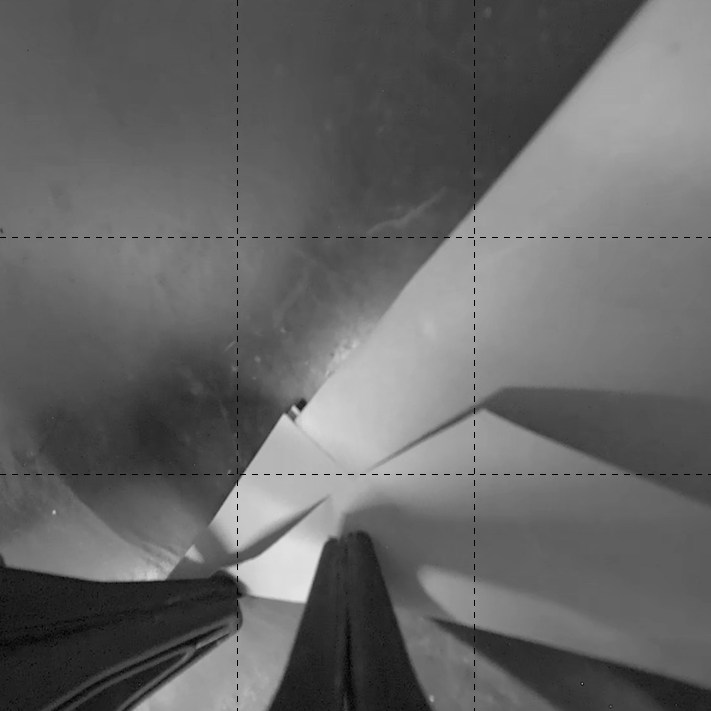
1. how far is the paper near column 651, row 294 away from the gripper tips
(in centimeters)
around 7.8 cm
